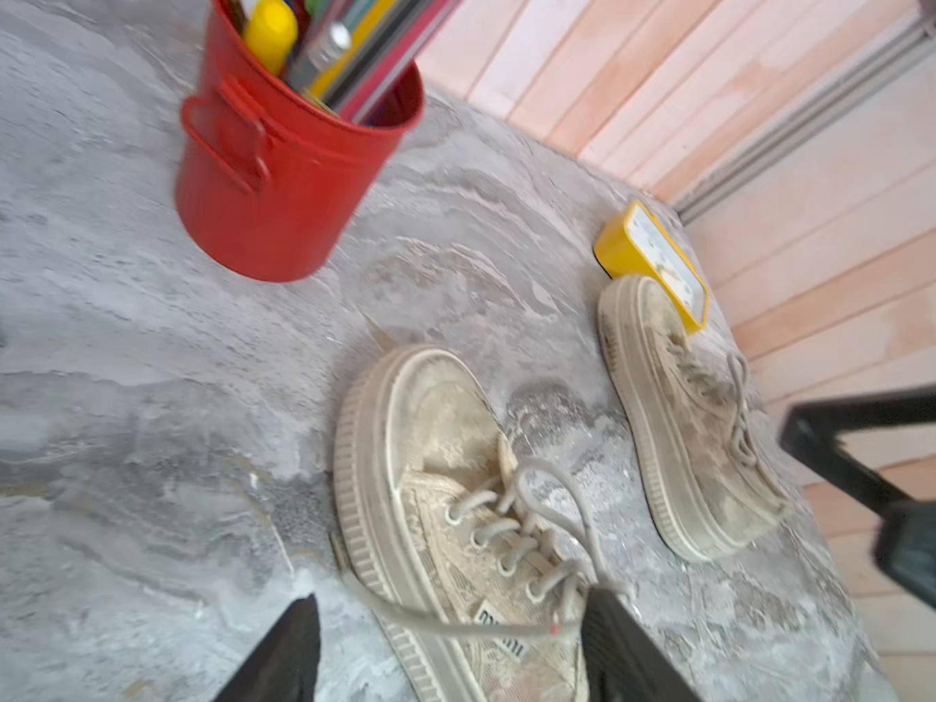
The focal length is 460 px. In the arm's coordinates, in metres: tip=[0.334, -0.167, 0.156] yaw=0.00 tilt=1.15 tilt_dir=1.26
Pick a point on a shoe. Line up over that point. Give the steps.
Shoe: pixel (717, 502)
Spot straight below the gripper: (262, 643)
Offset right in the picture ≈ 0.301 m
Offset up in the picture ≈ 0.091 m
Picture right, in the arm's axes = (cos(yaw), sin(yaw)) = (cos(0.00), sin(0.00)) = (1.000, 0.000)
Picture up, in the arm's axes = (-sin(yaw), cos(yaw)) = (0.000, 1.000)
Move = offset right * picture right + offset up * picture up = 0.301 * (1.000, 0.000) + 0.091 * (0.000, 1.000) = (0.301, 0.091) m
Target = tip + move = (0.334, -0.167) + (0.301, 0.091) = (0.635, -0.076) m
Distance to move = sqrt(0.301^2 + 0.091^2) = 0.314 m
Lined up to begin with (within 0.02 m)? 0.314 >= 0.02, so no
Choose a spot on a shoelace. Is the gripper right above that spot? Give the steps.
Shoelace: pixel (521, 510)
Spot straight below the gripper: (262, 643)
Offset right in the picture ≈ 0.093 m
Offset up in the picture ≈ 0.051 m
Picture right, in the arm's axes = (cos(yaw), sin(yaw)) = (cos(0.00), sin(0.00)) = (1.000, 0.000)
Picture up, in the arm's axes = (-sin(yaw), cos(yaw)) = (0.000, 1.000)
Move = offset right * picture right + offset up * picture up = 0.093 * (1.000, 0.000) + 0.051 * (0.000, 1.000) = (0.093, 0.051) m
Target = tip + move = (0.334, -0.167) + (0.093, 0.051) = (0.427, -0.116) m
Distance to move = sqrt(0.093^2 + 0.051^2) = 0.106 m
Lined up (within 0.02 m)? 0.106 >= 0.02, so no
